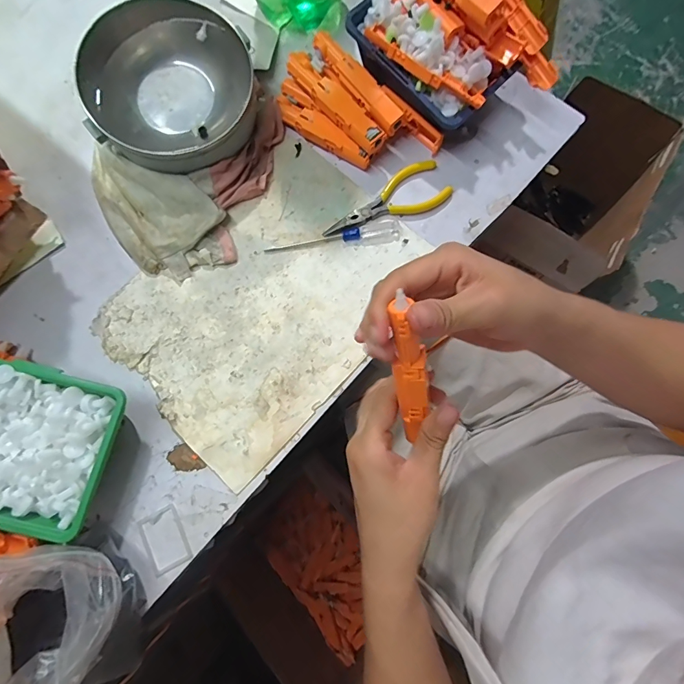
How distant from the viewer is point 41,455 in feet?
0.918

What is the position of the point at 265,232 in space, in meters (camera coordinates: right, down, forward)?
(-0.073, -0.105, 0.369)

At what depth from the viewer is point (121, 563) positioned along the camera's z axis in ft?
0.953

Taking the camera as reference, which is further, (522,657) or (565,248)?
(565,248)

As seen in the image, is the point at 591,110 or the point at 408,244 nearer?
the point at 408,244

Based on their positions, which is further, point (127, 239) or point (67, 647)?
point (127, 239)

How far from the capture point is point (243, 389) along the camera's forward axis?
34.0 cm

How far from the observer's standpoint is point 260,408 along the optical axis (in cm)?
33.7

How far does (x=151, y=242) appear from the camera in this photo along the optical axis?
0.351m

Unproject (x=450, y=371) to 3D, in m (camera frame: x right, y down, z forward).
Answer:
(0.117, 0.032, 0.420)

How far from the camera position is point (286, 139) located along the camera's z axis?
0.388 metres

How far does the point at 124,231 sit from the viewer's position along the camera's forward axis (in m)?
0.363

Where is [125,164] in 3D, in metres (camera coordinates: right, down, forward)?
(-0.197, -0.162, 0.351)

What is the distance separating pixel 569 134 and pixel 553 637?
0.418 m

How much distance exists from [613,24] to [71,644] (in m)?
1.663

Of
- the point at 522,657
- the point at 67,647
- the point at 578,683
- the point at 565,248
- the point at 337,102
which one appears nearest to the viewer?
the point at 578,683

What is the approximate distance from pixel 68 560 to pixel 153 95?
38.2 cm

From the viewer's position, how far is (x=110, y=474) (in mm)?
331

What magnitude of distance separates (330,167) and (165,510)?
34.3 centimetres

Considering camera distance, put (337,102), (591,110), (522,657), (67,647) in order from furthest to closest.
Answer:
(591,110), (337,102), (67,647), (522,657)

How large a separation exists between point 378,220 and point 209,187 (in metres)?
0.159

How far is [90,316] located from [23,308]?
0.064m

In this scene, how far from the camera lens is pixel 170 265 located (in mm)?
355
